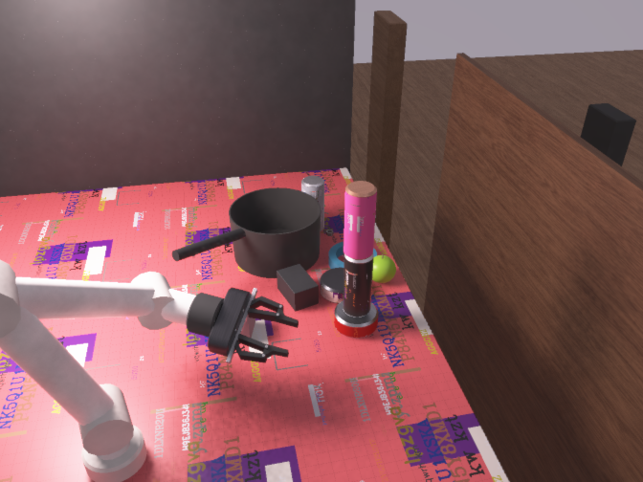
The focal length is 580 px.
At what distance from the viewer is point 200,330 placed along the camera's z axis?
920 millimetres

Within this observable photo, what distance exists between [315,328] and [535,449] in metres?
0.677

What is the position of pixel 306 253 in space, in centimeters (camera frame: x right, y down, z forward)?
(-3.2, 2.8, 125.1)

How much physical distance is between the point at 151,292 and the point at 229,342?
0.146m

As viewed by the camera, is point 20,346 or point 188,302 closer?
point 20,346

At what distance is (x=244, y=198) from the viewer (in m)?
1.325

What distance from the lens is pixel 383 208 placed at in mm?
2654

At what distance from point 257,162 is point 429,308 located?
0.826 meters

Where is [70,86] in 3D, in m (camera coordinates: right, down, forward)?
(-0.607, -0.374, 1.425)

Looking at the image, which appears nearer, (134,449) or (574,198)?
(134,449)

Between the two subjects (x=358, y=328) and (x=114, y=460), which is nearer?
(x=114, y=460)

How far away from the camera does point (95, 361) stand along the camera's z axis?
105.1 cm

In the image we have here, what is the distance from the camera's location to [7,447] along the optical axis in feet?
2.964

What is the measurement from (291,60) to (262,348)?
0.859 meters

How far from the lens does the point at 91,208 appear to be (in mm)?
1494

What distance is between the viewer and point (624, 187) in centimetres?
97.3

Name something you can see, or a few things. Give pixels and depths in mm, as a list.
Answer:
- pot [271,219]: 1392 mm
- can [357,286]: 1048 mm
- box [298,287]: 1151 mm

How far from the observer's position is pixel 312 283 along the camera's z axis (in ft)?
3.810
